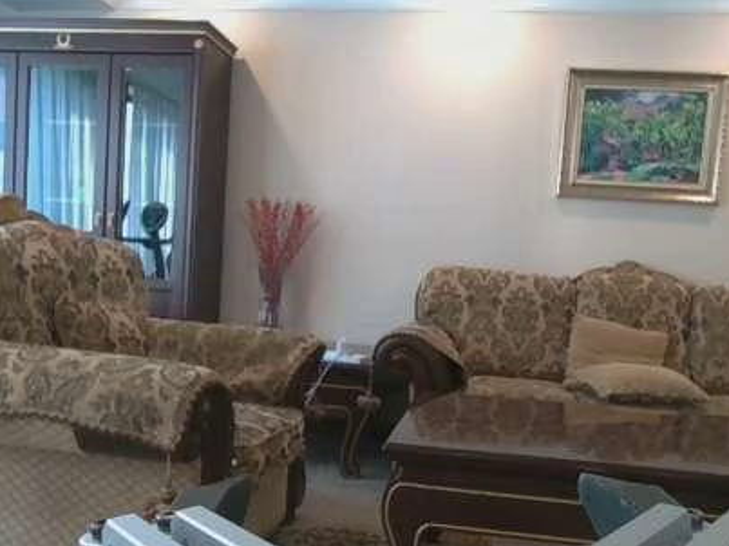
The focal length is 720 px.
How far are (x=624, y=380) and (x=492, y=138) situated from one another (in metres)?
1.553

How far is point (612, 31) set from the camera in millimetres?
3698

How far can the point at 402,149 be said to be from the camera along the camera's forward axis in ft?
12.709

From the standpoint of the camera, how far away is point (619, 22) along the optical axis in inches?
145.42

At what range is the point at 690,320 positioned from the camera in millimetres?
3340

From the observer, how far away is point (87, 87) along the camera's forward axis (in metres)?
3.754

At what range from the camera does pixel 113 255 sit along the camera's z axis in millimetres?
2420

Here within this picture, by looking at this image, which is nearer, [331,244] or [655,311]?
[655,311]

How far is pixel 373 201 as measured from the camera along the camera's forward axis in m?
3.894

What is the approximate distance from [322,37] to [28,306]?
8.427 ft

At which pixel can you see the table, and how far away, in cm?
(610, 449), 173.4 cm

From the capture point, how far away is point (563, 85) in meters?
3.734

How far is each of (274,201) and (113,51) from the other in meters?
1.098

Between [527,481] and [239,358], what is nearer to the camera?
[527,481]

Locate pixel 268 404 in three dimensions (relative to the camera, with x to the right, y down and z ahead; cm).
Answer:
(-31.5, 43.3, 232.5)

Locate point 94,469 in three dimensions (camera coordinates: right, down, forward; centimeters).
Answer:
(-64.1, 46.7, 166.8)

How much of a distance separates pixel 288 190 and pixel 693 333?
7.233ft

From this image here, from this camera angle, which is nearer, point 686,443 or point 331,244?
point 686,443
